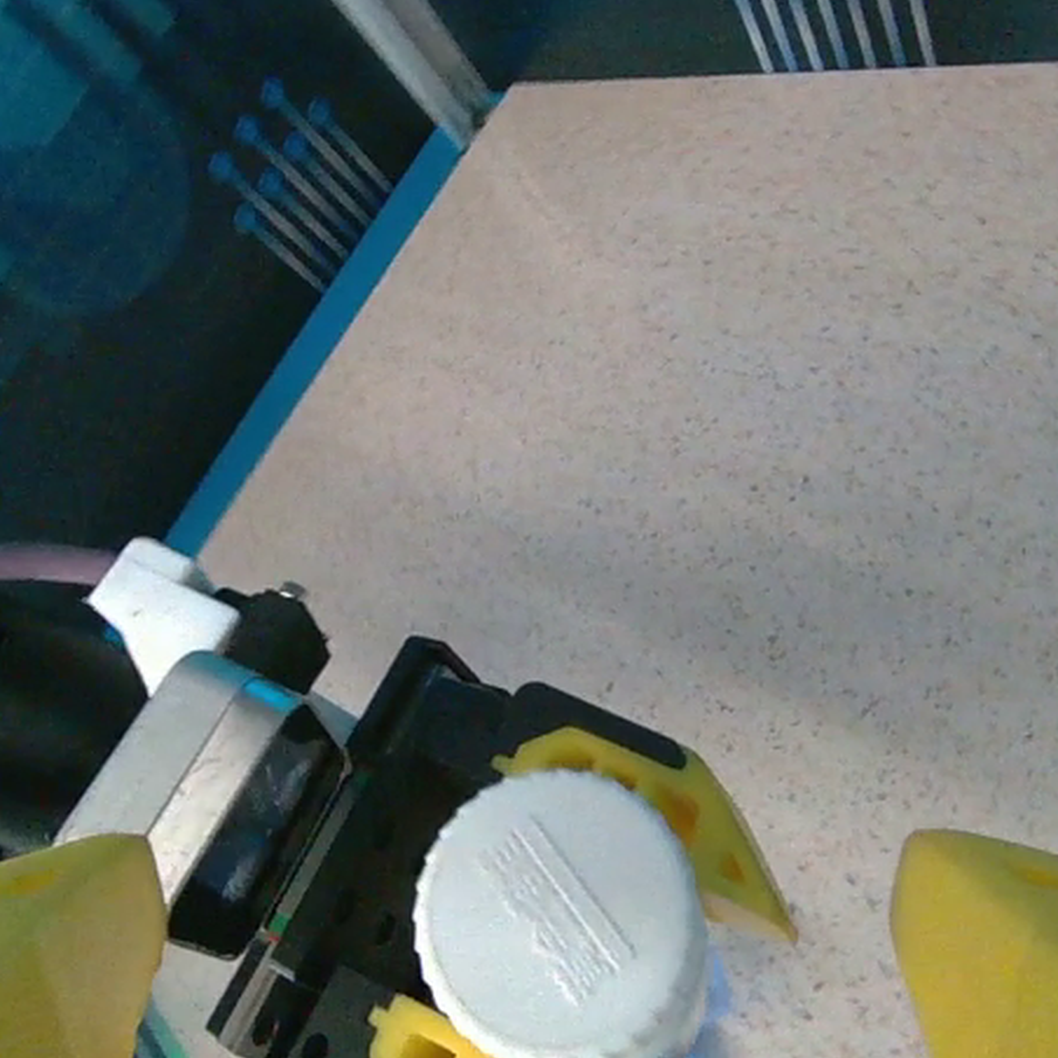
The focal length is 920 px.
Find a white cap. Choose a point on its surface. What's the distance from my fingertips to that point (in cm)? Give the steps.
Where the fingertips would meet: at (525, 878), depth ~ 9.3 cm
White cap: at (558, 904), depth ~ 12.9 cm
Ahead = object depth - fingertip depth = 12.9 - 9.3 = 3.6 cm
Right of the fingertips ~ 0.5 cm
Down from the fingertips ~ 1.7 cm
Straight-line distance = sqrt(ahead**2 + right**2 + down**2) = sqrt(3.6**2 + 0.5**2 + 1.7**2) = 4.0 cm
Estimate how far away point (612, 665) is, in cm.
46.8
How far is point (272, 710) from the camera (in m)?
0.151
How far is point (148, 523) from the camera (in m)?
0.772
